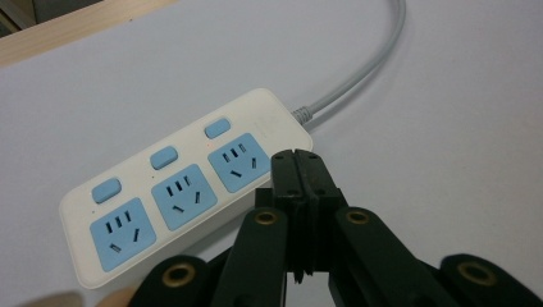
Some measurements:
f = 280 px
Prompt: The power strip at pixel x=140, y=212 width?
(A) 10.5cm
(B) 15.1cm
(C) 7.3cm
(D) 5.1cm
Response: C

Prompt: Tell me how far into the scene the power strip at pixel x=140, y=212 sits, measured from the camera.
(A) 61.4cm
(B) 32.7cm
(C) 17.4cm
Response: C

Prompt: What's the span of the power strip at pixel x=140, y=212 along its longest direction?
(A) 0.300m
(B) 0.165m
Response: B

